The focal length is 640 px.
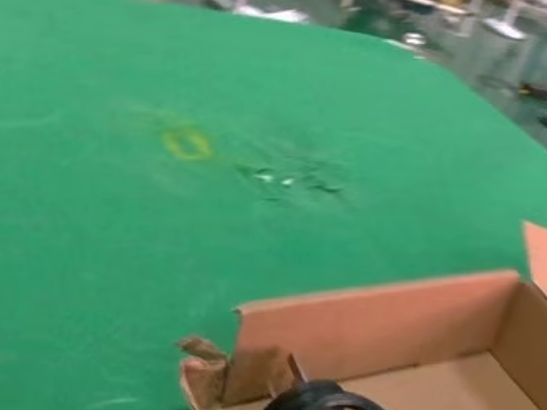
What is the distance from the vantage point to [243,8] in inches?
140.00

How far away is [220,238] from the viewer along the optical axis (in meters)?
0.40

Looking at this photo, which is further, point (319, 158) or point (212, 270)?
point (319, 158)

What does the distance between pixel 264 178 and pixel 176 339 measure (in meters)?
0.18

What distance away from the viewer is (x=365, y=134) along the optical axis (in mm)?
588

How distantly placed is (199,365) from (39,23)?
432 millimetres

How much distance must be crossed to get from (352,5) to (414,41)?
0.55m

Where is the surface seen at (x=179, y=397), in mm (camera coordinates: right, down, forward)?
(-41, 86, 287)

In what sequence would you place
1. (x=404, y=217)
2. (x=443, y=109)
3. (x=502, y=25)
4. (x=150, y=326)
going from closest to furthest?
(x=150, y=326) → (x=404, y=217) → (x=443, y=109) → (x=502, y=25)

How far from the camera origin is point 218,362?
260 millimetres

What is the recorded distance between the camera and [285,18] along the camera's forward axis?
3.72m

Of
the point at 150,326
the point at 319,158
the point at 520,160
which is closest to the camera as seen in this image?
the point at 150,326

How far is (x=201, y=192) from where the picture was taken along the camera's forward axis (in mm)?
431

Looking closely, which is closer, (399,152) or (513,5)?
(399,152)

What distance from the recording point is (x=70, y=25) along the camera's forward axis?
0.60m

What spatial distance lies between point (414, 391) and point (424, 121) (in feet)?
1.29

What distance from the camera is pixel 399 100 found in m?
0.69

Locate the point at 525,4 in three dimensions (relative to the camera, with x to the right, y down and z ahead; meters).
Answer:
(2.221, -1.789, 5.478)

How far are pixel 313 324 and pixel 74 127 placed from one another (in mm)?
251

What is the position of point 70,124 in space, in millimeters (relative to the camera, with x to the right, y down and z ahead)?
(-135, -54, 457)

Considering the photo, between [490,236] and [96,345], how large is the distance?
1.048 feet

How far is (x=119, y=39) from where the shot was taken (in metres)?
0.61

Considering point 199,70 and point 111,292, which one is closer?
point 111,292
